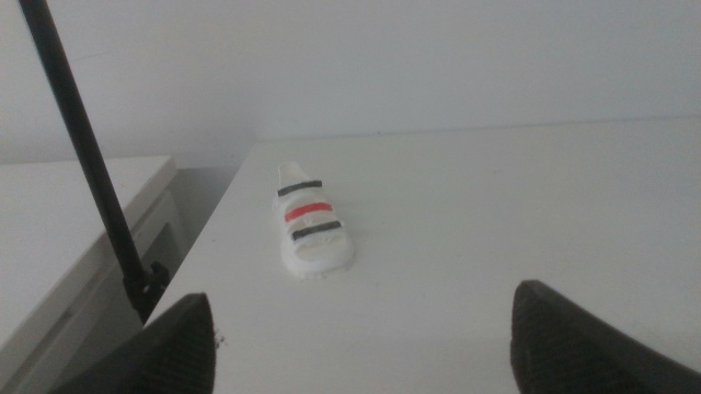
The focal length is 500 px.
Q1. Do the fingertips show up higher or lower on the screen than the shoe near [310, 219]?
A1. Lower.

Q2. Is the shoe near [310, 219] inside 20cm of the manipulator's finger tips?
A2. No.

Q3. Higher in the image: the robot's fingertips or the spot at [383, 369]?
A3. The robot's fingertips.

